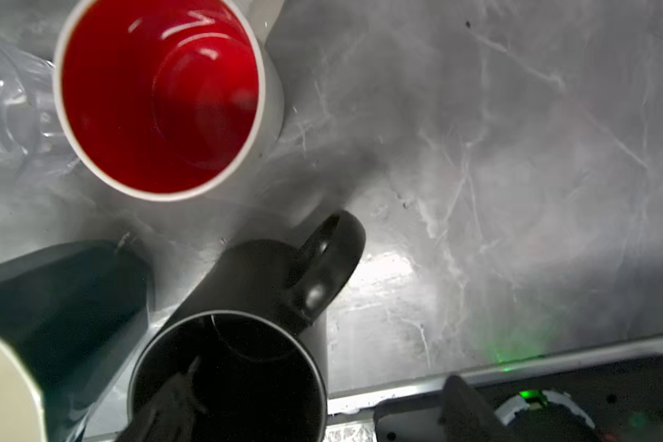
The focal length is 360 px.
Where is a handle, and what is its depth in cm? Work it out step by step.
Position in the image: (333, 249)
Edge pixels: (291, 309), (358, 219)
Size in the image = sqrt((358 - 291)^2 + (309 - 219)^2) = 112 px
Real size ≈ 5.0 cm
Depth = focal length * real size / size in the image = 360 * 5.0 / 112 = 16.1 cm
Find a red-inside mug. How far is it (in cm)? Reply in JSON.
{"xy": [165, 75], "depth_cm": 20.9}
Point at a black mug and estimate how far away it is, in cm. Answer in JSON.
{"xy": [261, 439], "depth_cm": 17.4}
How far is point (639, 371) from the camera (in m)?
0.222
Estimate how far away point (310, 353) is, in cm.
13.9
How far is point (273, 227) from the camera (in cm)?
22.8
